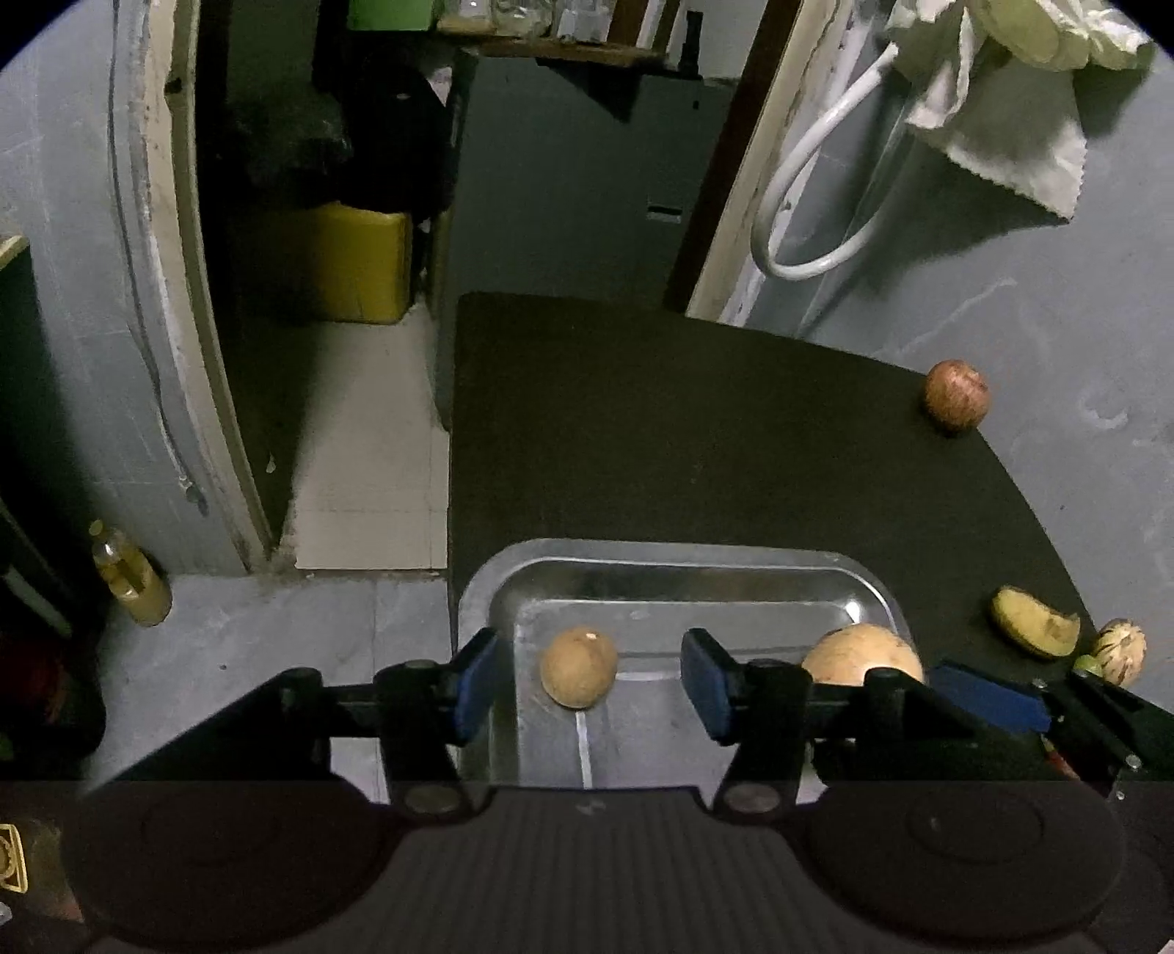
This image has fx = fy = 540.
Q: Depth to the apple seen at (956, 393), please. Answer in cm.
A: 37.7 cm
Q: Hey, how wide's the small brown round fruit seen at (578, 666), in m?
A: 0.027 m
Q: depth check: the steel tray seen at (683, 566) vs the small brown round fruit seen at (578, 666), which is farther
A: the steel tray
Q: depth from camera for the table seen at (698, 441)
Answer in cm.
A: 30.7 cm
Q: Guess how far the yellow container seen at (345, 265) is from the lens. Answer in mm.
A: 1330 mm
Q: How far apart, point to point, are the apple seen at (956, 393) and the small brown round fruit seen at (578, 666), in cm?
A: 40.0 cm
